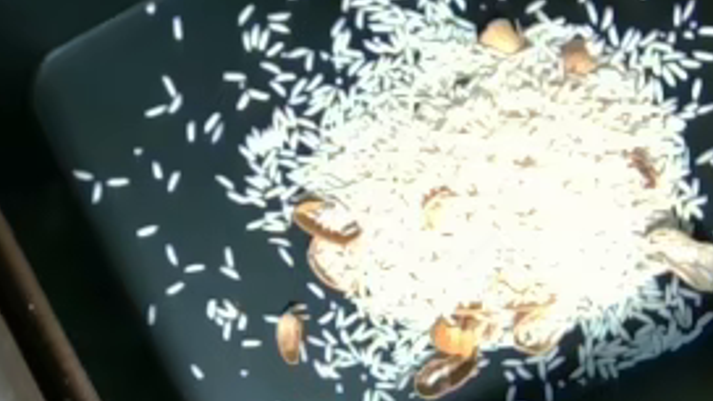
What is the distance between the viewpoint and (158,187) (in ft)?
0.862

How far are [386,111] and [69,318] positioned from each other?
4.38 inches

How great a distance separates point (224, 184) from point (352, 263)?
0.047 meters

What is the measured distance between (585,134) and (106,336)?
155 millimetres

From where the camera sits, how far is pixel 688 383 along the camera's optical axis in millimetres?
257

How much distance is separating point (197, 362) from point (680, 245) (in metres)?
0.152

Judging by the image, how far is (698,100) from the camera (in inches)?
10.37

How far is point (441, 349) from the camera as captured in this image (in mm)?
265

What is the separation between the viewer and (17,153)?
246 mm

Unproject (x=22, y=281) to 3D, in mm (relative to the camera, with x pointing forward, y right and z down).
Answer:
(265, -108, 26)

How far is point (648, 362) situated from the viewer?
10.50 inches

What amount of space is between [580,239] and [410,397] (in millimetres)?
71

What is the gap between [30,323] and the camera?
26.5 cm

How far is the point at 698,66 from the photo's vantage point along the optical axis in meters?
0.263

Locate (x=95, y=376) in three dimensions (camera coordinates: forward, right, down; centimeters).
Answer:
(23.2, -7.4, 5.0)

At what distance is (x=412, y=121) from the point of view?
26.1 centimetres

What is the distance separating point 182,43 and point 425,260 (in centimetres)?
10.0

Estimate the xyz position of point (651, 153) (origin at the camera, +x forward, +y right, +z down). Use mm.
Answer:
(263, 87, -13)
